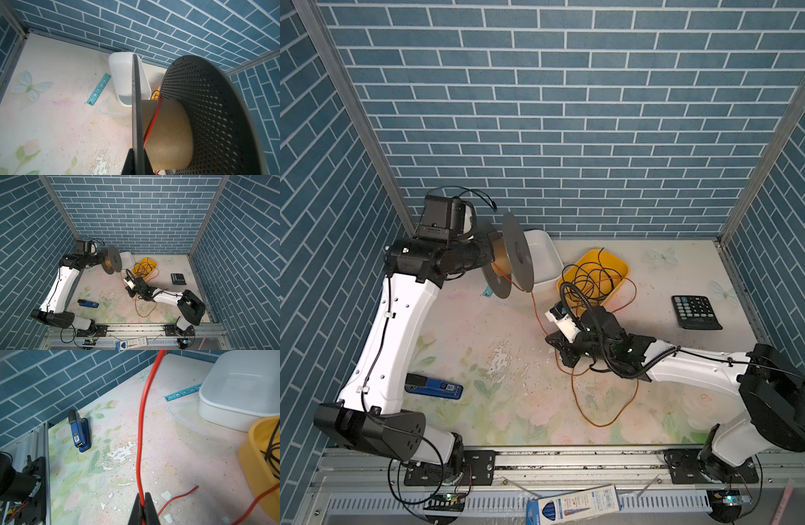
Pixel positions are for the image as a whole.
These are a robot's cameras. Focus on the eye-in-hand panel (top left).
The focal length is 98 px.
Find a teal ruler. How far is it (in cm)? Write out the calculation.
Pixel: (99, 89)
Endpoints: (89, 104), (108, 73)
Apparent span = √((108 − 89)² + (104 − 73)²) = 36 px
Actual span ≈ 15.8 cm
Depth = focal length × actual span ÷ apparent span = 98 × 15.8 ÷ 36 = 43.0 cm
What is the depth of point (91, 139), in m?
0.384
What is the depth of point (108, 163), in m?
0.383
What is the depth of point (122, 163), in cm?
39.9
